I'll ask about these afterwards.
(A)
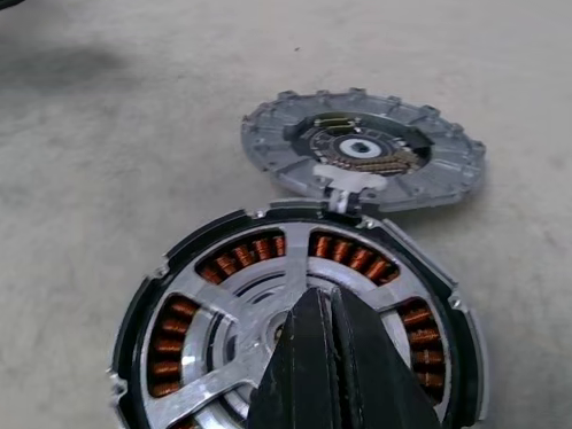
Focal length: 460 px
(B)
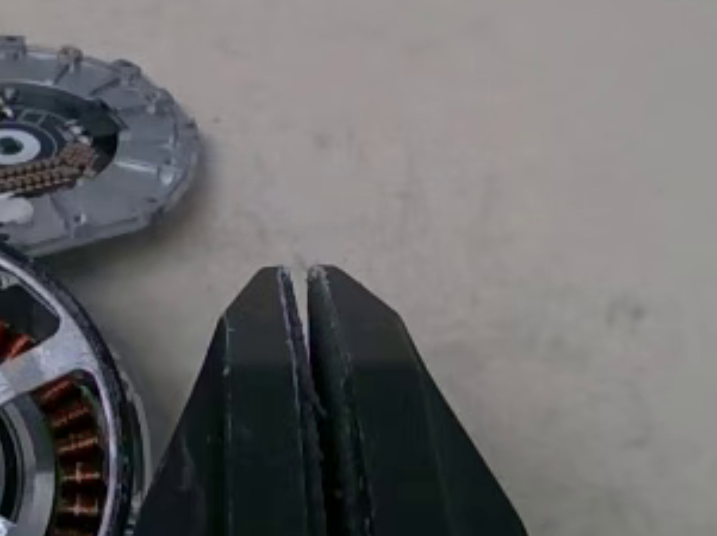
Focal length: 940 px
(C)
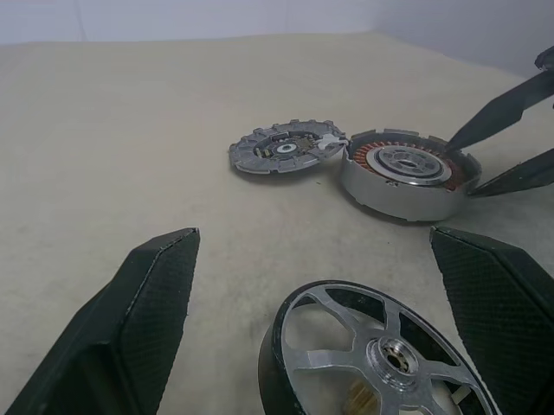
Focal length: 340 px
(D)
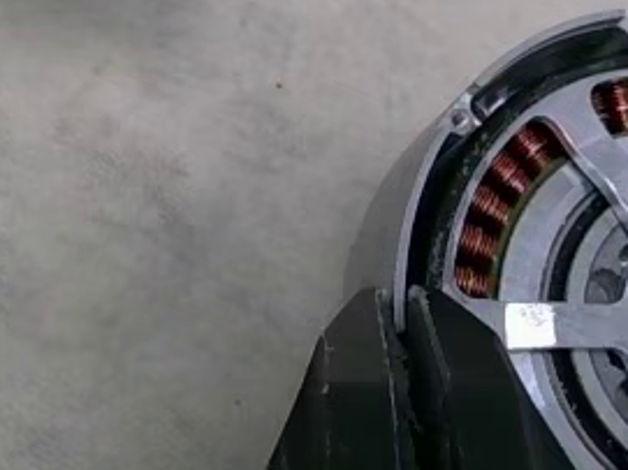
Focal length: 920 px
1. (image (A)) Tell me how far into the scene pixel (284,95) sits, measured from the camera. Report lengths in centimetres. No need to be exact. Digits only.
17
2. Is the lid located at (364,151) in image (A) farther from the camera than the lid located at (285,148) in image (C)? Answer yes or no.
No.
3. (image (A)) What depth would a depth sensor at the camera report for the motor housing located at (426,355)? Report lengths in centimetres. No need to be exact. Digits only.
10
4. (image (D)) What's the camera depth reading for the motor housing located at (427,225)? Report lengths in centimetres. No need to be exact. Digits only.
11
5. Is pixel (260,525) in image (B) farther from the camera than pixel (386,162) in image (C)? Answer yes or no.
No.
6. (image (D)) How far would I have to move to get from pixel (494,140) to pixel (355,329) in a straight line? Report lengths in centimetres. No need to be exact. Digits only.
3
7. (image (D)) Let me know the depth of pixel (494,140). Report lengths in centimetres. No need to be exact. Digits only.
11
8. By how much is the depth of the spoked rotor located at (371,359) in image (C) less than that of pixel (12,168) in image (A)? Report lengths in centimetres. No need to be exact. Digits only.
4
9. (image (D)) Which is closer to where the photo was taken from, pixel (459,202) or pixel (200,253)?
pixel (459,202)
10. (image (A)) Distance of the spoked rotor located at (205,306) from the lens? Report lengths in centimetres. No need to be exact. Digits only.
11
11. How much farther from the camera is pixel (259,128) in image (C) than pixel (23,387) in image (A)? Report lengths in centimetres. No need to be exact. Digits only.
20
